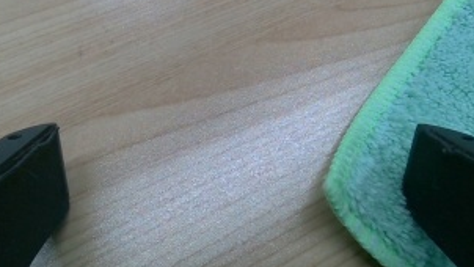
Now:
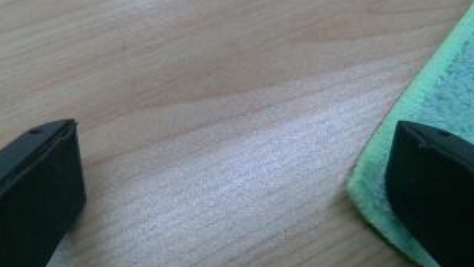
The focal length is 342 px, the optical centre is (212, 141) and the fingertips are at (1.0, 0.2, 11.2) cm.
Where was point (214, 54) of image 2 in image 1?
[174, 57]
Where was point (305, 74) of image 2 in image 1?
[268, 77]
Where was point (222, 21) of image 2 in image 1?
[183, 22]
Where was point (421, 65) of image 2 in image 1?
[391, 62]
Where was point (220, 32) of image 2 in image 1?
[181, 34]
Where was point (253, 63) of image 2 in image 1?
[215, 66]
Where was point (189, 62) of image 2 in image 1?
[148, 66]
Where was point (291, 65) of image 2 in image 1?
[254, 67]
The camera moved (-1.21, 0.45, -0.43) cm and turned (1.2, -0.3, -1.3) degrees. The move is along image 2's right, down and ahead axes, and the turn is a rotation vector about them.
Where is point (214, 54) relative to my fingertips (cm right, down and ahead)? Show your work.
Same point in image 1: (174, 57)
Lens distortion: small
Corrected for the turn = (174, 57) rotated by (-1.2, 0.3, 1.3) degrees = (178, 64)
Shift in x = 178 − 214 = -36 px
Pixels from centre = 178 − 212 = -34 px
Depth = (focal length × move right − pixels from centre × move ahead) ÷ shift = (342 × (-1.21) − (-34) × (-0.43)) ÷ (-36) = (-413.82 − 14.62) ÷ (-36) = -428.44 ÷ (-36) = 11.9 cm
Right of the camera = (x − centre x) × depth ÷ focal length = (214 − 212) × 11.9 ÷ 342 = 0.1 cm
Down from the camera = (y − centre y) × depth ÷ focal length = (54 − 141) × 11.9 ÷ 342 = -3.0 cm
Offset = (right, down, depth) − fingertips = (0.1, -3.0, 11.9) − (1.0, 0.2, 11.2) = (-0.9, -3.2, 0.7) cm
Between the fingers? no
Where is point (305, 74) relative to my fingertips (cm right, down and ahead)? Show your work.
Same point in image 1: (268, 77)
Lens distortion: small
Corrected for the turn = (268, 77) rotated by (-1.2, 0.3, 1.3) degrees = (271, 86)
Shift in x = 271 − 305 = -34 px
Pixels from centre = 271 − 212 = 59 px
Depth = (focal length × move right − pixels from centre × move ahead) ÷ shift = (342 × (-1.21) − 59 × (-0.43)) ÷ (-34) = (-413.82 − (-25.37)) ÷ (-34) = -388.45 ÷ (-34) = 11.4 cm
Right of the camera = (x − centre x) × depth ÷ focal length = (305 − 212) × 11.4 ÷ 342 = 3.1 cm
Down from the camera = (y − centre y) × depth ÷ focal length = (74 − 141) × 11.4 ÷ 342 = -2.2 cm
Offset = (right, down, depth) − fingertips = (3.1, -2.2, 11.4) − (1.0, 0.2, 11.2) = (2.1, -2.4, 0.2) cm
Between the fingers? no
